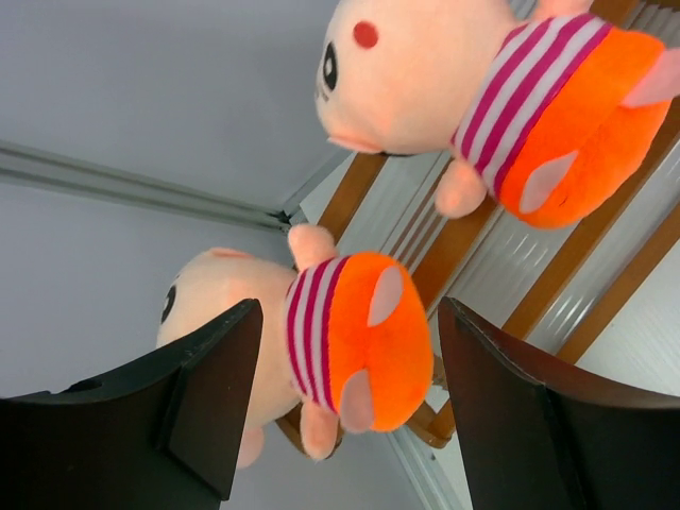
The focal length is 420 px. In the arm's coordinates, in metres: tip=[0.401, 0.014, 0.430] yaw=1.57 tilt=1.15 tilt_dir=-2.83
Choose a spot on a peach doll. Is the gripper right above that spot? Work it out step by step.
Peach doll: pixel (361, 350)
Where the gripper would land: (521, 320)
Gap right in the picture ~ -0.024 m
Gap up in the picture ~ -0.016 m
Picture right, in the arm's axes = (cos(yaw), sin(yaw)) = (cos(1.57), sin(1.57)) = (0.001, 1.000)
Picture up, in the arm's axes = (-sin(yaw), cos(yaw)) = (-1.000, 0.001)
Move = gap right * picture right + gap up * picture up = -0.024 * (0.001, 1.000) + (-0.016) * (-1.000, 0.001) = (0.016, -0.024) m
New position = tip + move = (0.401, 0.014) + (0.016, -0.024) = (0.417, -0.010) m
Length of the move = sqrt(0.016**2 + (-0.024)**2) = 0.029 m
Lined up (within 0.02 m)? 0.029 >= 0.02, so no
